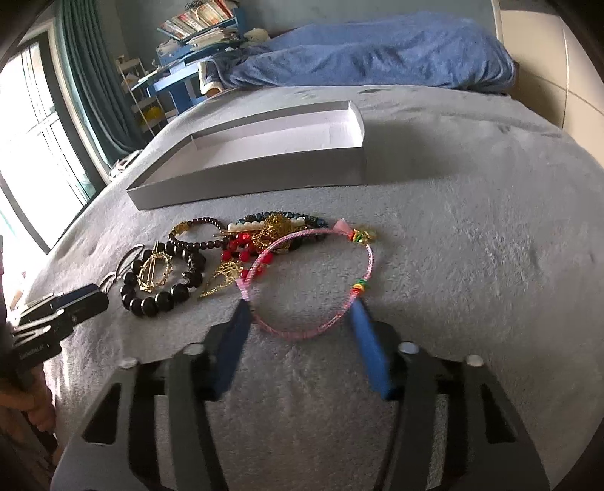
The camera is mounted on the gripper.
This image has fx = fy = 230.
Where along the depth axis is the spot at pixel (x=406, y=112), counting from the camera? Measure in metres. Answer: 0.341 metres, roughly.
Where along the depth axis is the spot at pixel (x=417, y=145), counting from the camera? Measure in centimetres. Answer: 24.0 centimetres from the camera.
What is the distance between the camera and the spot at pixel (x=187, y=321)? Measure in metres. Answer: About 0.133 metres.
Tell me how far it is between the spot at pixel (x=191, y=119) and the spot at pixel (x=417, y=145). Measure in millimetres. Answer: Roughly 650 millimetres.
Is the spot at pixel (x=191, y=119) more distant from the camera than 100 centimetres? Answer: no
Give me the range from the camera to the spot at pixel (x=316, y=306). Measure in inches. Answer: It's roughly 5.0 inches from the lens.
